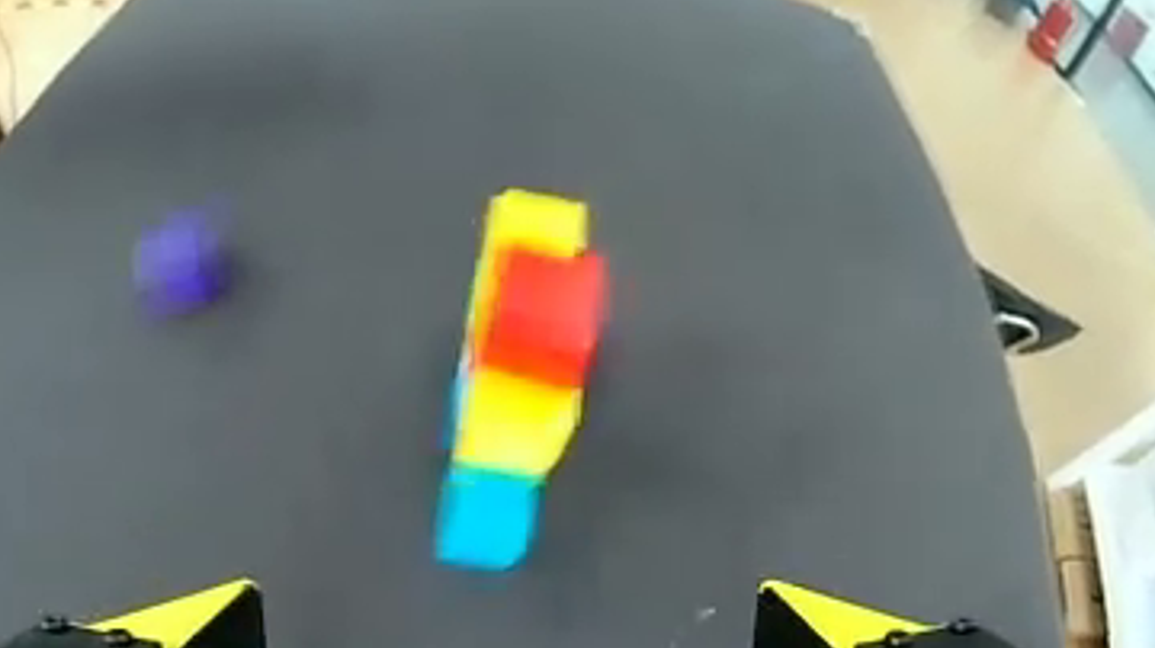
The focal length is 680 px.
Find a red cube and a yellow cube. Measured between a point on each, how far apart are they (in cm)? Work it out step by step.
Red cube: at (547, 322), depth: about 18.8 cm
Yellow cube: at (518, 428), depth: about 20.6 cm
Offset in the image plane: about 3.2 cm
Depth offset = 20.6 - 18.8 = 1.8 cm
Total distance = sqrt(offset in the image plane^2 + depth offset^2) = sqrt(3.2^2 + 1.8^2) = 3.7 cm
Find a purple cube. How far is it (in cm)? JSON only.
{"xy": [181, 258], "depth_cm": 27.0}
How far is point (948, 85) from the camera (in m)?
2.26
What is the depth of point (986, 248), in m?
1.72
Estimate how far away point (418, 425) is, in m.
0.28
